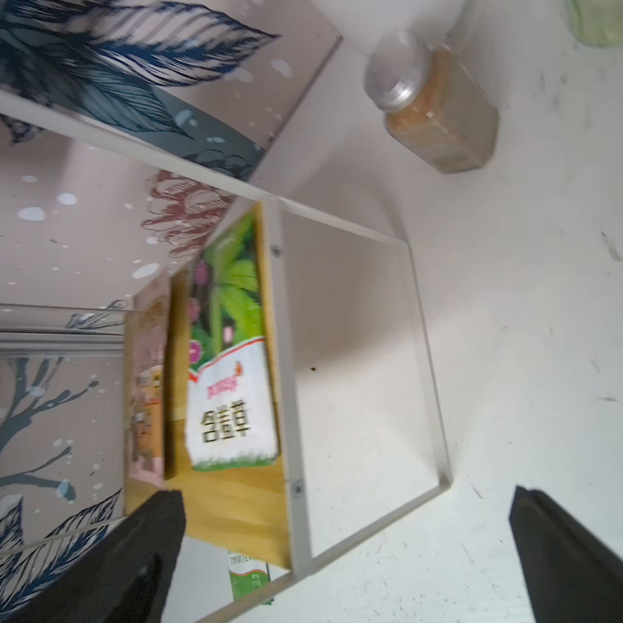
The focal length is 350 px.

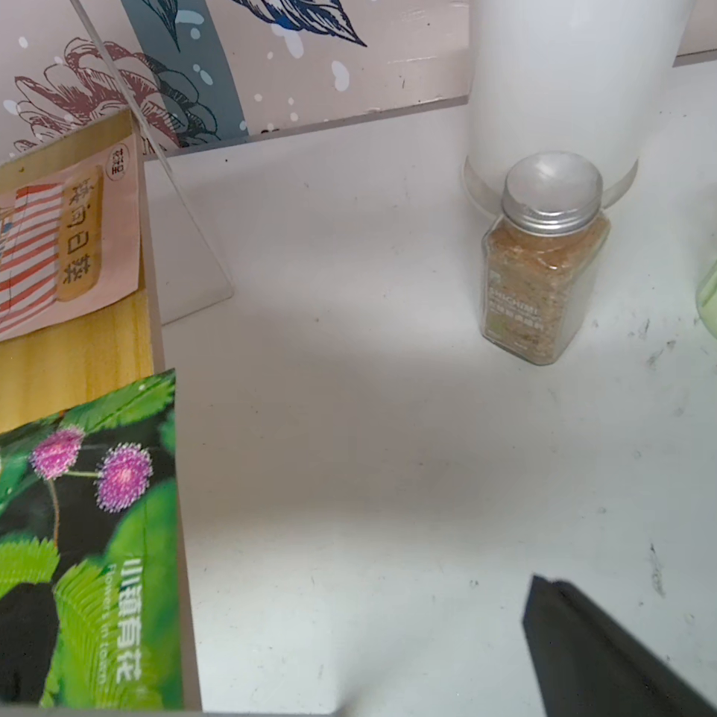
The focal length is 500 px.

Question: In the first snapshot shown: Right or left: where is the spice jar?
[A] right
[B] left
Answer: A

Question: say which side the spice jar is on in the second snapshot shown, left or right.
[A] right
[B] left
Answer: A

